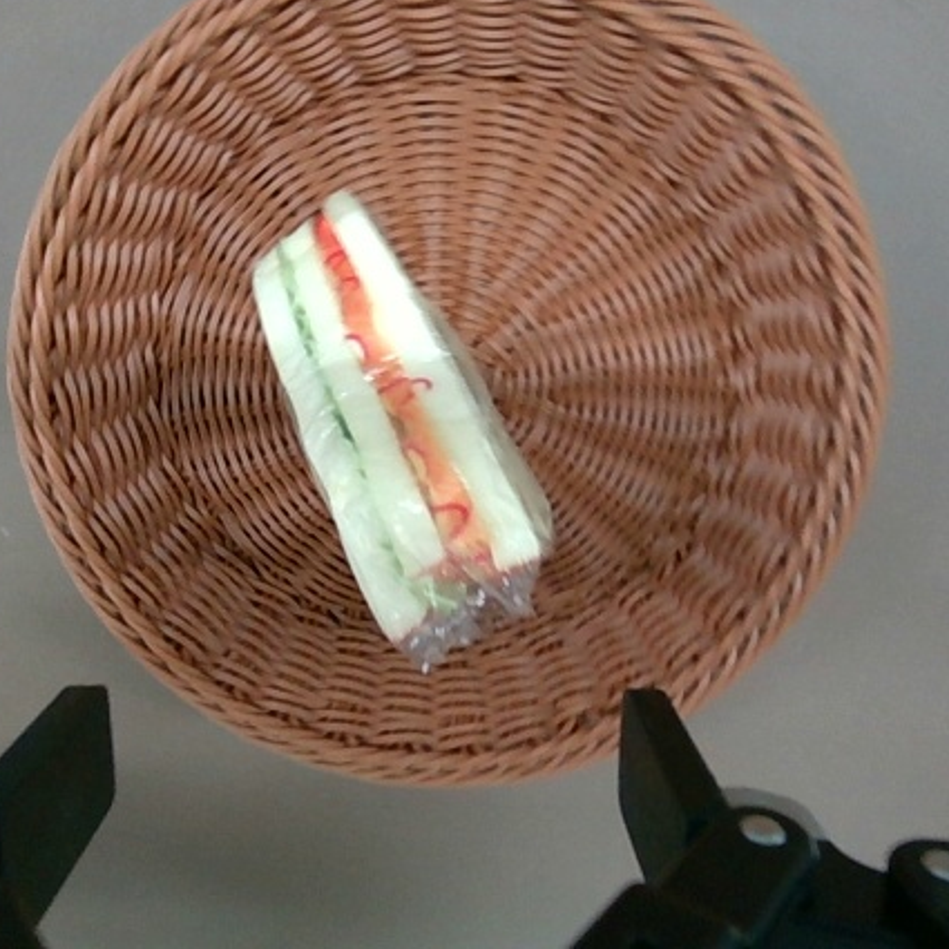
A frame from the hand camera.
### How big is the sideways gap from the hand to the basket @ column 702, row 280, and which way in metres? Roughly is fine.
0.11 m right

### vertical offset, wrist-cam image, gripper line to the sandwich @ column 396, row 425
(in metres) Roughly is fine.
0.04 m up

### What is the remaining forward travel for the fingers to reach the basket @ column 702, row 280 in metres? Roughly is fine.
about 0.17 m

### How far forward, along the gripper's axis, is the sandwich @ column 396, row 425 from the tips of the jaws in metres? Roughly is fine.
about 0.09 m

### How far should the fingers shift up or down, in the wrist frame, to be in line with the basket @ column 702, row 280 in metres? Roughly is fine.
0.08 m up

